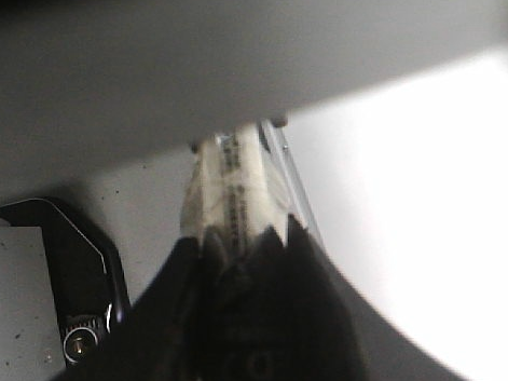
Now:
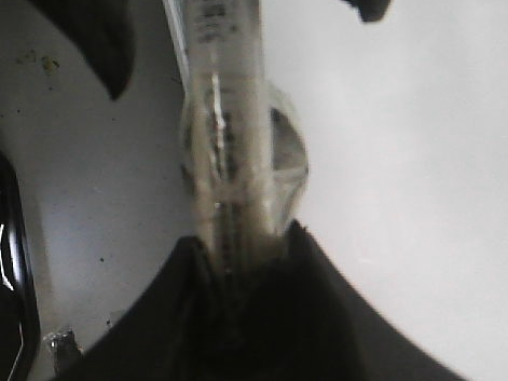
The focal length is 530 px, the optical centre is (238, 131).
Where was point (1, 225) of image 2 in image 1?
[109, 304]
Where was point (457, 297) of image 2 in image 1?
out of view
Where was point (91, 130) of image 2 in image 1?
hidden
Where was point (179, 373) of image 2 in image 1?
on the gripper
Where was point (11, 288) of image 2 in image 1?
hidden
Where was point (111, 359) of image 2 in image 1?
on the gripper
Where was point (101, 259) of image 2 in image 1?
hidden
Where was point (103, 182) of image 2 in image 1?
hidden
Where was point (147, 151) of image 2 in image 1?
hidden
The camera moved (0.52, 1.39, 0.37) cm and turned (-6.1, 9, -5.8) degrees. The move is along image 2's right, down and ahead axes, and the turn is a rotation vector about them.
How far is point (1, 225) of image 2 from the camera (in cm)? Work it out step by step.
Match in image 1: (109, 304)
Lens distortion: small
Without the rotation = (109, 304) rotated by (6.1, -9, 5.8) degrees = (7, 233)
Parallax in y = 233 - 225 = 8 px, too small to triangulate
Depth by eye ≈ 86.1 cm
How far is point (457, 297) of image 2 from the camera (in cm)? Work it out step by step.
Match in image 1: out of view, so can't triangulate
Depth by eye ≈ 27.4 cm
